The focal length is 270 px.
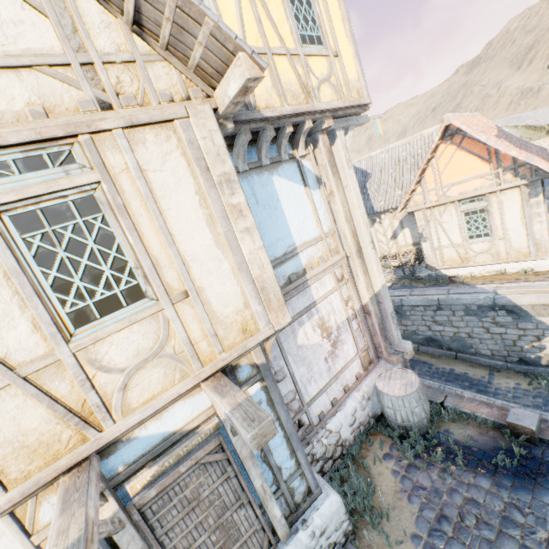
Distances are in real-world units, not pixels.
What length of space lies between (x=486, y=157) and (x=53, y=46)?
480 inches

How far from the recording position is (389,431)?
20.1 ft

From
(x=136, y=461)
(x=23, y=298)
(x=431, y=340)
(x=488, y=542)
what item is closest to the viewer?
(x=23, y=298)

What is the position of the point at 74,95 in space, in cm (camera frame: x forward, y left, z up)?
(281, 205, 183)

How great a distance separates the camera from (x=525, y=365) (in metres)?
10.1

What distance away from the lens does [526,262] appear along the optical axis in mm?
10375

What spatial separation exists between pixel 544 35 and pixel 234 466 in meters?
124

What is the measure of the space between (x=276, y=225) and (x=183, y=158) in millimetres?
2453

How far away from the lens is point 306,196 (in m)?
5.82

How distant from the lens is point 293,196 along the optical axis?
5.61 m

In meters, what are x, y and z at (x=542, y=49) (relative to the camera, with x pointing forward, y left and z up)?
(72.88, -71.17, 59.78)

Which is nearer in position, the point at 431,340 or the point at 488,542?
the point at 488,542

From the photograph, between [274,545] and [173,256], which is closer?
[173,256]

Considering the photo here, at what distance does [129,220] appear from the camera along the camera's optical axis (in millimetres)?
2861

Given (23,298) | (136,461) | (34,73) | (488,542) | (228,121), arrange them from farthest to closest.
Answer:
(488,542), (228,121), (136,461), (34,73), (23,298)

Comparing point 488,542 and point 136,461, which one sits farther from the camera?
point 488,542

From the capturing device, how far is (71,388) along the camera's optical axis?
265 centimetres

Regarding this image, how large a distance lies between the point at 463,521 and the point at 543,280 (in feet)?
29.5

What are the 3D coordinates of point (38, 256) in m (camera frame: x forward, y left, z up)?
(2.51, 2.16, 0.17)

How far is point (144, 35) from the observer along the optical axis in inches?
122

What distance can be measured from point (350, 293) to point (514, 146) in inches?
414

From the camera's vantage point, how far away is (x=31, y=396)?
2.48 meters

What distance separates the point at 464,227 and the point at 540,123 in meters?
25.9
